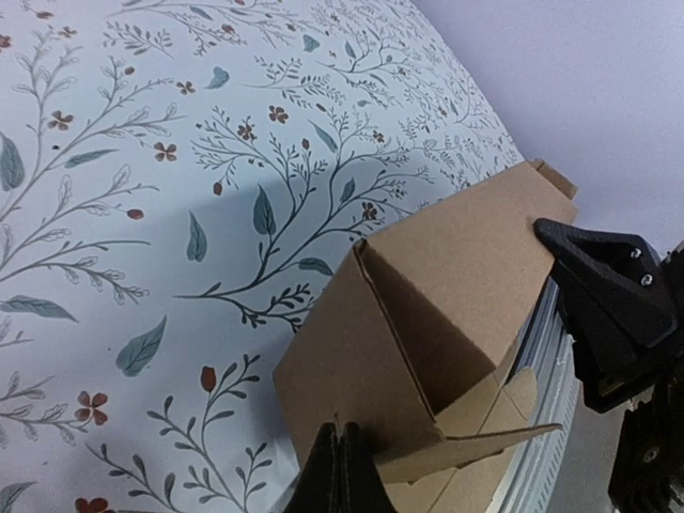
How far away from the viewer does the point at (x=402, y=394) sit? Spell it out.
nine centimetres

Work out how far the point at (x=612, y=484) is from the camera's viewpoint. Spell it out.
nine centimetres

Need depth of the point at (x=257, y=199) from the camera. Spell it out.
twenty-one centimetres

How do the point at (x=576, y=436) and the point at (x=304, y=252) compare, which is closer to the camera?
the point at (x=304, y=252)

please estimate depth for the point at (x=488, y=490)
Spell it out.
twenty-three centimetres

